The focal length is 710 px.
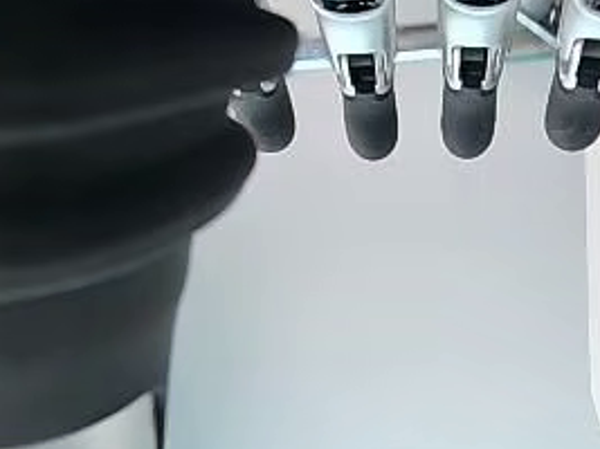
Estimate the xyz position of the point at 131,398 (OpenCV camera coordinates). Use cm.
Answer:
(-1.6, 1.7, 7.3)

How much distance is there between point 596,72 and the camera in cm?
15.1

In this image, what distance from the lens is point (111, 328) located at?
6.7 cm

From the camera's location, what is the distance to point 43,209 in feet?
0.19

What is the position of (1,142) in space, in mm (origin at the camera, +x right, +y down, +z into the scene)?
(-21, -6, 53)

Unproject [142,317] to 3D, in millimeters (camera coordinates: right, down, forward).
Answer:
(-15, 9, 69)

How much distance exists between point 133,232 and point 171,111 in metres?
0.01

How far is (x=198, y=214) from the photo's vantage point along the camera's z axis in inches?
2.77

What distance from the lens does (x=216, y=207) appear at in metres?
0.07

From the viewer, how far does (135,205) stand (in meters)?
0.06

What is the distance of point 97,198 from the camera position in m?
0.06

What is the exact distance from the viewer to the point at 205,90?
0.206 feet

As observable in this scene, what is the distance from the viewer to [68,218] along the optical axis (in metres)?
0.06
